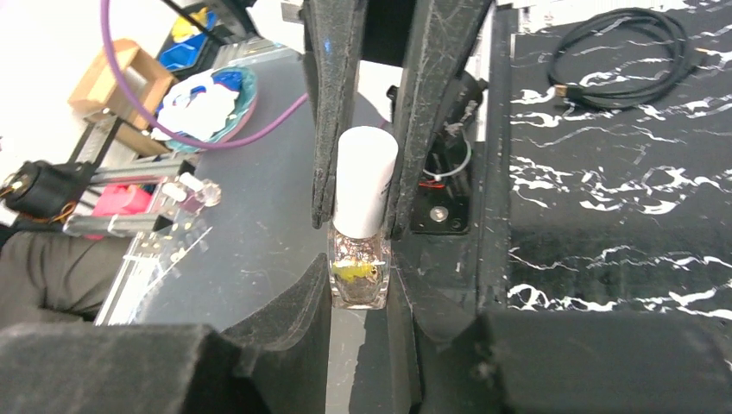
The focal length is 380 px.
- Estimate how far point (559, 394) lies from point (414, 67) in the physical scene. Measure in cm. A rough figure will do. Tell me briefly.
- Around 9 centimetres, point to point.
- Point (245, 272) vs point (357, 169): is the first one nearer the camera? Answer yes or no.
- No
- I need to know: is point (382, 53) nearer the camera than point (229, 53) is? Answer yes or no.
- Yes
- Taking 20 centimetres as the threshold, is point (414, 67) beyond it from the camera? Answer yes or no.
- No
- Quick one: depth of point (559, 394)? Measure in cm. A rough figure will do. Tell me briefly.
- Close to 3 centimetres.
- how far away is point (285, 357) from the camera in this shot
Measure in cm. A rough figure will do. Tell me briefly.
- Around 3 centimetres.
